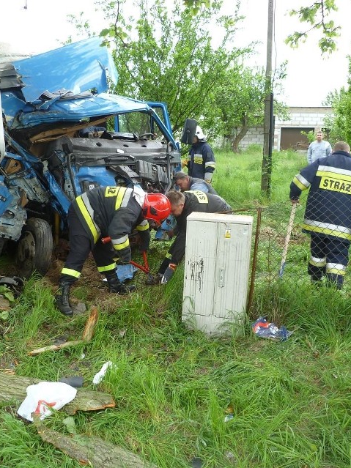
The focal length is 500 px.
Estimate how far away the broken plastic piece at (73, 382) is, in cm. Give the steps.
Edges: (58, 381), (84, 381)
Actual span: about 16.8 cm
Span in pixels = 84 - 58 = 26 px
Depth = focal length * actual span / span in pixels = 500 * 16.8 / 26 = 323.1 cm
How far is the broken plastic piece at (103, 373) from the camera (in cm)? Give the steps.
Edges: (111, 361), (93, 384)
Actual span: about 19.7 cm
Span in pixels = sqrt((111 - 93)^2 + (384 - 361)^2) = 29 px
Depth = focal length * actual span / span in pixels = 500 * 19.7 / 29 = 339.7 cm
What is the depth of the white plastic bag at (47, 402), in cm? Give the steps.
Edges: (18, 415), (68, 384)
Actual span: about 35.0 cm
Span in pixels = sqrt((68 - 18)^2 + (415 - 384)^2) = 59 px
Depth = focal length * actual span / span in pixels = 500 * 35.0 / 59 = 296.6 cm
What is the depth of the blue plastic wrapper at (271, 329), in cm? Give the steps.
Edges: (252, 323), (287, 339)
Actual span: about 28.8 cm
Span in pixels = sqrt((287 - 252)^2 + (339 - 323)^2) = 38 px
Depth = focal length * actual span / span in pixels = 500 * 28.8 / 38 = 378.9 cm
